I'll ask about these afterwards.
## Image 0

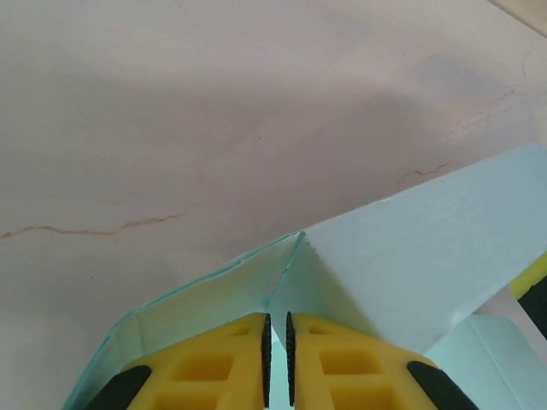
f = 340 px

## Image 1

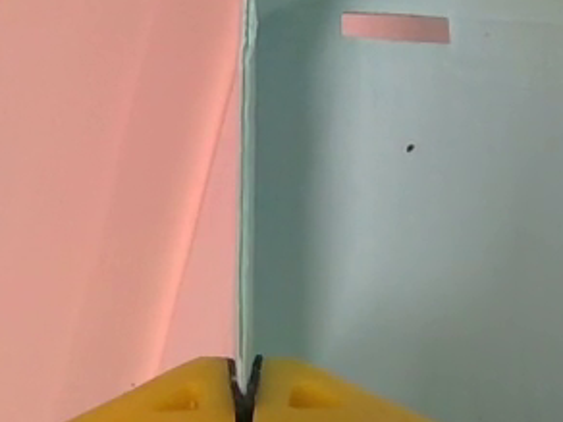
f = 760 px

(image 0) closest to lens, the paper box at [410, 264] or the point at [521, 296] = the paper box at [410, 264]
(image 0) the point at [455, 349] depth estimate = 24.2 centimetres
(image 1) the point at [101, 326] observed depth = 40.6 centimetres
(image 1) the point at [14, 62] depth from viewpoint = 36.3 centimetres
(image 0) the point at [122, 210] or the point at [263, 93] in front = the point at [122, 210]
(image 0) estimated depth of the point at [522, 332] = 28.0 centimetres
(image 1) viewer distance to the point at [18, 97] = 36.7 centimetres
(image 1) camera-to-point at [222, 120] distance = 40.5 centimetres
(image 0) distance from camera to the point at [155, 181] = 16.5 centimetres
